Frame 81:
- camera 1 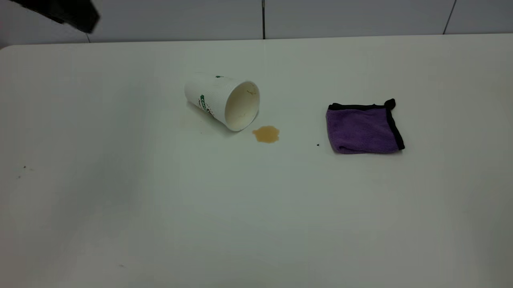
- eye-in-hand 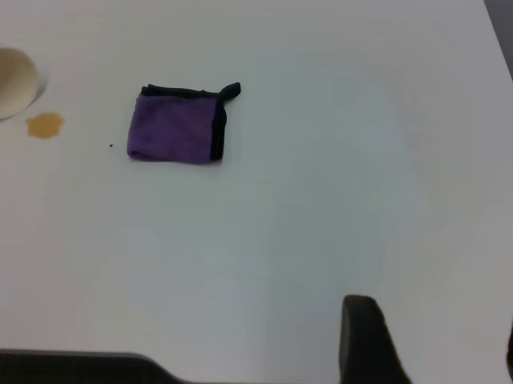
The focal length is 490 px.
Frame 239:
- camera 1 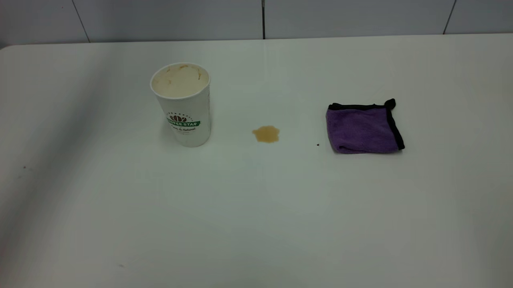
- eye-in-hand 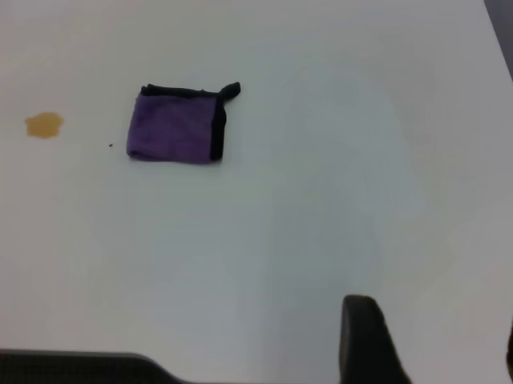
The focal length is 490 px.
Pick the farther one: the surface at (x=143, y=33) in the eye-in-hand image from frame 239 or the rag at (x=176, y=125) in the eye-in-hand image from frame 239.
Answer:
surface at (x=143, y=33) in the eye-in-hand image from frame 239
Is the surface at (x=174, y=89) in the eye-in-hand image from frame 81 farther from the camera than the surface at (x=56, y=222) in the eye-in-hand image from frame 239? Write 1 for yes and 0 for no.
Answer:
1
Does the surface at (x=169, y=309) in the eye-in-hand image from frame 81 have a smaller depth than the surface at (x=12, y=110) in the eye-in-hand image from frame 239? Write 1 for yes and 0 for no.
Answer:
1
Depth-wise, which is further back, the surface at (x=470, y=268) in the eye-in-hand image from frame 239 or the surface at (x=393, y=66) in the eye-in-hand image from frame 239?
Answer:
surface at (x=393, y=66) in the eye-in-hand image from frame 239
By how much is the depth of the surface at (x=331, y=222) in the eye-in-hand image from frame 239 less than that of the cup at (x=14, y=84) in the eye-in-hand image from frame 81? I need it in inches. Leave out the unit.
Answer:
3.3
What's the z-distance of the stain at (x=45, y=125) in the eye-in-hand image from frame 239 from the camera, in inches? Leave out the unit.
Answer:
23.5
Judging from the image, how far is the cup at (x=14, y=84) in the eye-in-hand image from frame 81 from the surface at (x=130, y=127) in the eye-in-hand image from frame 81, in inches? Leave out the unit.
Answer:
6.6
